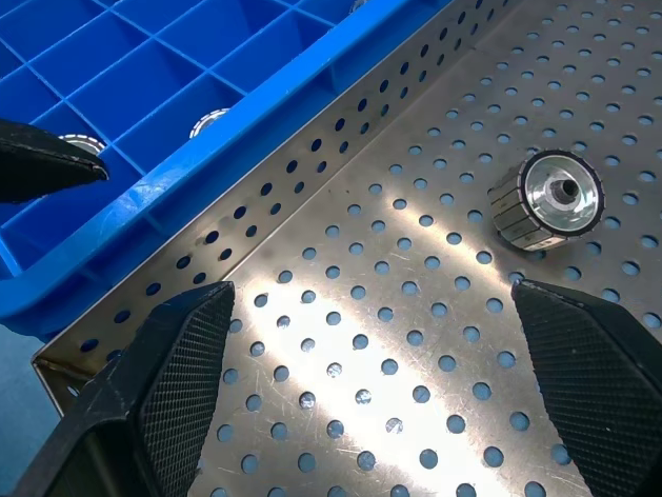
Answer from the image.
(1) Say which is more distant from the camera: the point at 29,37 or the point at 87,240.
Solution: the point at 29,37
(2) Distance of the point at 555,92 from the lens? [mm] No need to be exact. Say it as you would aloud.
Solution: two hundred forty millimetres
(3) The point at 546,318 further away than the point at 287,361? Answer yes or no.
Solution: no
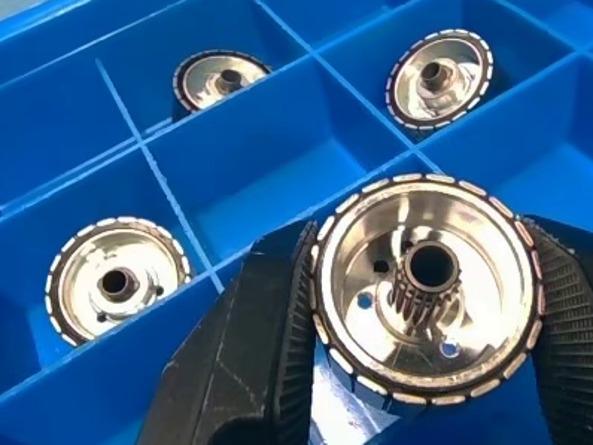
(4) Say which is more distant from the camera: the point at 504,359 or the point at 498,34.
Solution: the point at 498,34
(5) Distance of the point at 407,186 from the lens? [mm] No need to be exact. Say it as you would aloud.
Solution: ninety-three millimetres
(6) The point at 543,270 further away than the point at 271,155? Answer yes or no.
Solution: no
